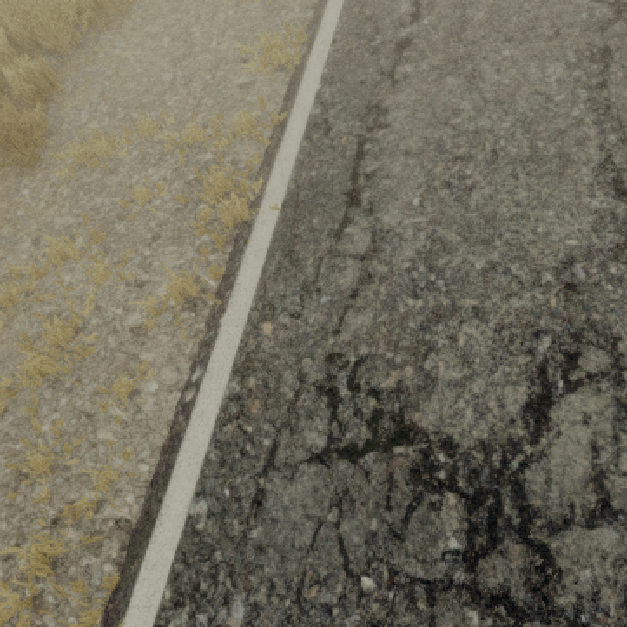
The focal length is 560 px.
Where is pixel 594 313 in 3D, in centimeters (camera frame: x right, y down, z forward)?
(160, 0, 294)

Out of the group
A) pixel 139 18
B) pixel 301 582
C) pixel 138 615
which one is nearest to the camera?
pixel 301 582

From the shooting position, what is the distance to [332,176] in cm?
407

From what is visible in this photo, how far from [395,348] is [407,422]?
46 centimetres

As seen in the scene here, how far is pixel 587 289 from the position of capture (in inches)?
119

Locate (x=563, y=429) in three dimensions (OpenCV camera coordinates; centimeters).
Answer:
(128, 60, 268)

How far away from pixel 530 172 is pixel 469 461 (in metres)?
2.01

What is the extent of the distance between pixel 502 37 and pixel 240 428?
3.67m

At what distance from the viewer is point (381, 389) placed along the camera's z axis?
3.10m

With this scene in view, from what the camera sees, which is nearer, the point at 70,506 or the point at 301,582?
the point at 301,582

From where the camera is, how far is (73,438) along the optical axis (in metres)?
3.69

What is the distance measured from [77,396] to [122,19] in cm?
429

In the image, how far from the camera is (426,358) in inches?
122

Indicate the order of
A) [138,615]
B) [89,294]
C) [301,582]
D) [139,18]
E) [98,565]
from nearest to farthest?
[301,582] → [138,615] → [98,565] → [89,294] → [139,18]

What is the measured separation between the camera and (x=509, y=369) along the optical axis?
2930 millimetres

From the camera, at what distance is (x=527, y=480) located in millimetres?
2620

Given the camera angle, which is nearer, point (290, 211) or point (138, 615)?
point (138, 615)

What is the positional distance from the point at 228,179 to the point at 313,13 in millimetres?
2155

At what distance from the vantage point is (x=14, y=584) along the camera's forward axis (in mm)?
3297

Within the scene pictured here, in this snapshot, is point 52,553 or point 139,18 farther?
point 139,18

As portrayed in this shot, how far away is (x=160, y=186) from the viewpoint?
4.64 meters

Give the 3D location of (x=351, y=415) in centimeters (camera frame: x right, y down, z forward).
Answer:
(23, 57, 307)

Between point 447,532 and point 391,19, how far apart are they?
4.28 m
